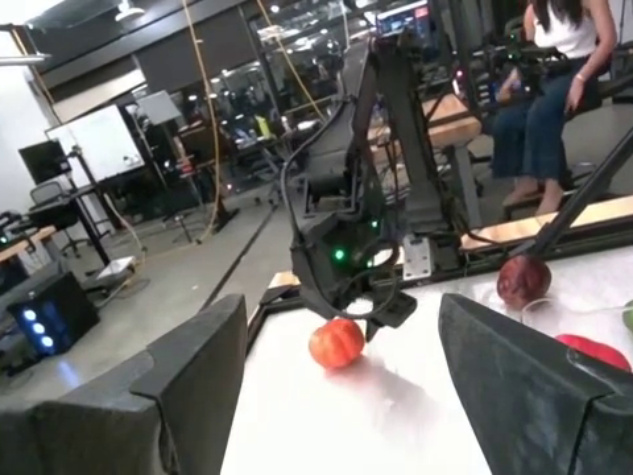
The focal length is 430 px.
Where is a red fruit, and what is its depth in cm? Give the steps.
Position in the image: (524, 283)
Edge pixels: (499, 292), (547, 267)
Apparent size = √((547 − 499)² + (292 − 267)²) = 54 px
Actual size ≈ 7.4 cm
Distance from the camera = focal length × actual size / apparent size = 430 × 7.4 / 54 = 58.9 cm
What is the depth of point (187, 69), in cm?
467.3
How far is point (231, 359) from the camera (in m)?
0.088
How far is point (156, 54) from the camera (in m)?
4.665
